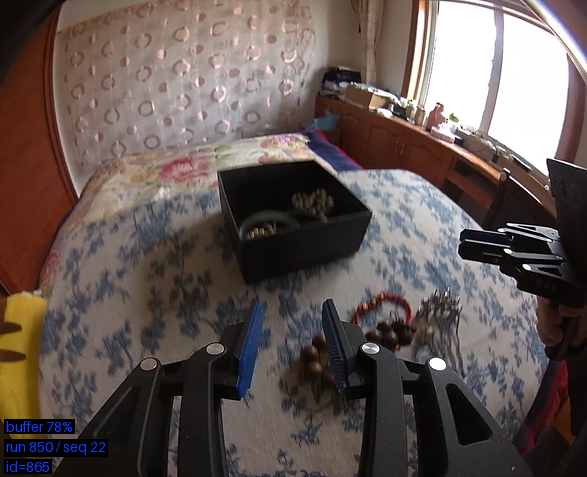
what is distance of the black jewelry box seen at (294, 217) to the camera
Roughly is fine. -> Maybe 26 centimeters.
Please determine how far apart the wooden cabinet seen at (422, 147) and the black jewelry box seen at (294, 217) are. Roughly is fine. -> Roughly 136 centimeters in a straight line.
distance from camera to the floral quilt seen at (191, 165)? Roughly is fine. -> Approximately 100 centimeters.
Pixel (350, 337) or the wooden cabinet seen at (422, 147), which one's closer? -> I'd say pixel (350, 337).
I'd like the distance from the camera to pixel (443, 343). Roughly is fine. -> 17 centimeters, roughly.
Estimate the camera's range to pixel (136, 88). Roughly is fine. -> Close to 113 centimeters.
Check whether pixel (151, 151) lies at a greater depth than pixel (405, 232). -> yep
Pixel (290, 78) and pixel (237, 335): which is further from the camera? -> I think pixel (290, 78).
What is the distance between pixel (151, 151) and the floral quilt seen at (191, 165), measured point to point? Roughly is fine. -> Roughly 105 centimeters in a straight line.
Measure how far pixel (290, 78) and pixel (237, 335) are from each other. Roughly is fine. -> roughly 225 centimeters
